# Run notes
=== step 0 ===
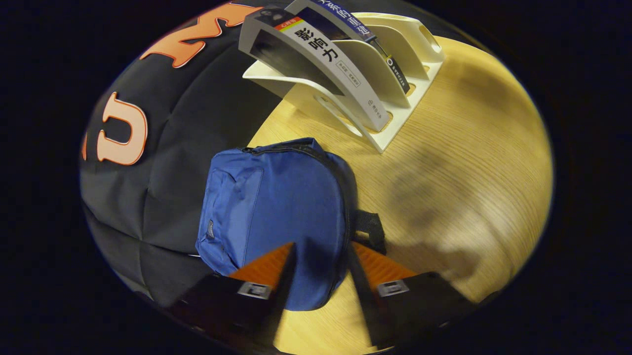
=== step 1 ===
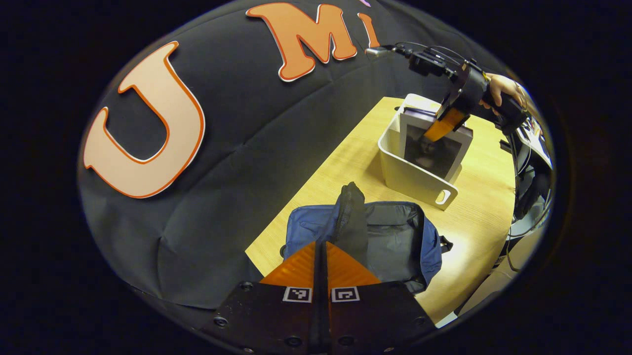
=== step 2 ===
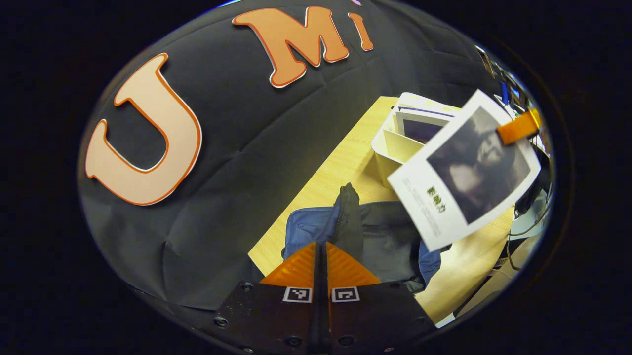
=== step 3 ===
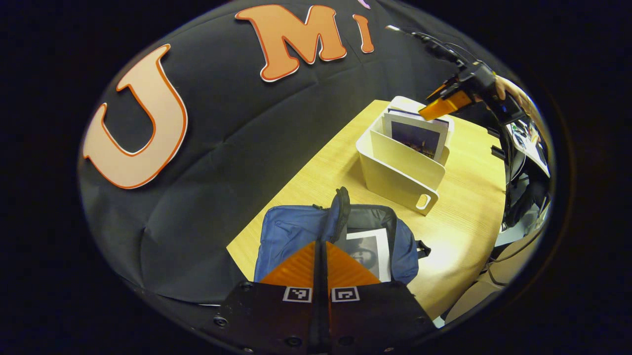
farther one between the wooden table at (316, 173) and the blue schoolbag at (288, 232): the wooden table
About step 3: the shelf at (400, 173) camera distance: 0.316 meters
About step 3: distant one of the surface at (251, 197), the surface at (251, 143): the surface at (251, 197)
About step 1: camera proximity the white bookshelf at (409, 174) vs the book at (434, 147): the book
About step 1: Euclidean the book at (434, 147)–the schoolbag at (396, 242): 0.262 meters
